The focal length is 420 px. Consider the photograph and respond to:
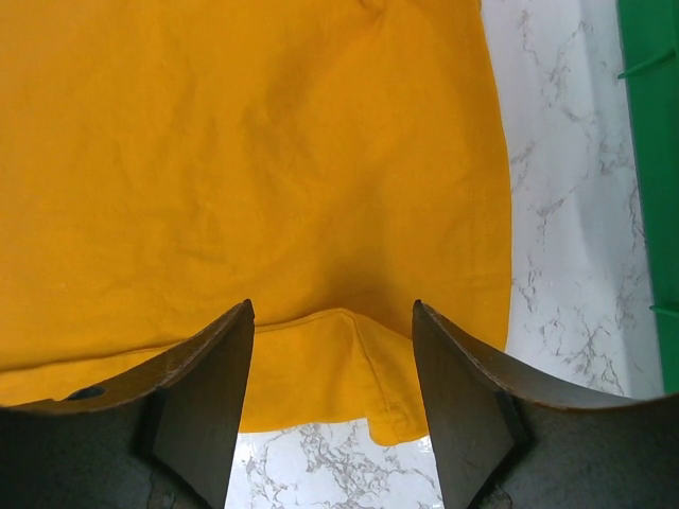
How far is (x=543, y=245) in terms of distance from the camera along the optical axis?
0.23 m

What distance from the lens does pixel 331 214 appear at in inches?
8.92

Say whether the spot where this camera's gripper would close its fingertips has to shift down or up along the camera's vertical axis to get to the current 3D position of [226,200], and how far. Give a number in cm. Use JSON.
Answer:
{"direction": "up", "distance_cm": 5.1}

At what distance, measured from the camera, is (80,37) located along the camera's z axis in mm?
221

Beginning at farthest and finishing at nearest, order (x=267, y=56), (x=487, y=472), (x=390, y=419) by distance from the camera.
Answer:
(x=267, y=56)
(x=390, y=419)
(x=487, y=472)

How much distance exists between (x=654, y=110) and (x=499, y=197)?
0.273 feet

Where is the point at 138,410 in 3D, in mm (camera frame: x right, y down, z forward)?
(-31, 24, 64)

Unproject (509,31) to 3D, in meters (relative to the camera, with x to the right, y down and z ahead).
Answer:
(0.093, -0.121, 0.222)

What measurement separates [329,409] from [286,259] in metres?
0.08

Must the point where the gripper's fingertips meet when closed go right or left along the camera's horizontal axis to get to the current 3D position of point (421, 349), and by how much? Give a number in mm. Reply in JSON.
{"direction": "right", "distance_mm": 29}

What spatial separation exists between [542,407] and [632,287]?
0.22 meters

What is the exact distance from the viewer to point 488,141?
0.725ft

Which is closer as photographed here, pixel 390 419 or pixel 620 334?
pixel 390 419

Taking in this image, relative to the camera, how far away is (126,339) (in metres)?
0.23

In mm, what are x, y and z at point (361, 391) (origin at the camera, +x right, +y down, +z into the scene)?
(11, 64, 196)

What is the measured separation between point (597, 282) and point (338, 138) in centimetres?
16.6

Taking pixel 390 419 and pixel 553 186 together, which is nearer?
pixel 390 419

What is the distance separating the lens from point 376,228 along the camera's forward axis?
227mm

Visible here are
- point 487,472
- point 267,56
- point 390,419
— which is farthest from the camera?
point 267,56

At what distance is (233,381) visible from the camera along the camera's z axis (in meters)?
0.12

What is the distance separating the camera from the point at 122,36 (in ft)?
0.72

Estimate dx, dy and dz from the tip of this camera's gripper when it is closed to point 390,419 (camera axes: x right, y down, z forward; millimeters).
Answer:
(26, 54, 40)

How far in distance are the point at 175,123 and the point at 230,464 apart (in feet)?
0.59

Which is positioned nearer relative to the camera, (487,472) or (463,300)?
(487,472)

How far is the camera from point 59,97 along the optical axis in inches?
8.78

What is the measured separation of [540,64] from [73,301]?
0.29m

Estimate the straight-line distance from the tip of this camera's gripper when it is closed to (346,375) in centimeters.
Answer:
7.7
